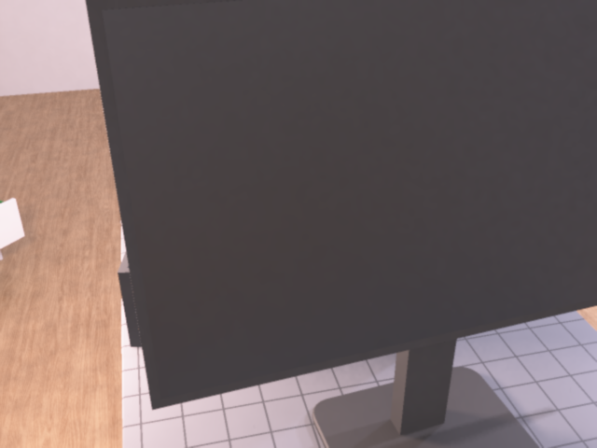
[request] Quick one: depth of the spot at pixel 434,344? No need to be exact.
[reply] Approximately 66 centimeters
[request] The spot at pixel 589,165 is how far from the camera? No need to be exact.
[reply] Approximately 60 centimeters
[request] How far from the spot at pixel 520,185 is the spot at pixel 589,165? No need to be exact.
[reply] Approximately 7 centimeters
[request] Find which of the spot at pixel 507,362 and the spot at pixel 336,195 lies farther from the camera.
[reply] The spot at pixel 507,362
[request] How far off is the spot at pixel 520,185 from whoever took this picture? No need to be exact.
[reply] Approximately 58 centimeters
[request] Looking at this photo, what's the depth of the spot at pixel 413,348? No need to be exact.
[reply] Approximately 64 centimeters
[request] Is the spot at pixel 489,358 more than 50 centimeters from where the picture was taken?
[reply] Yep
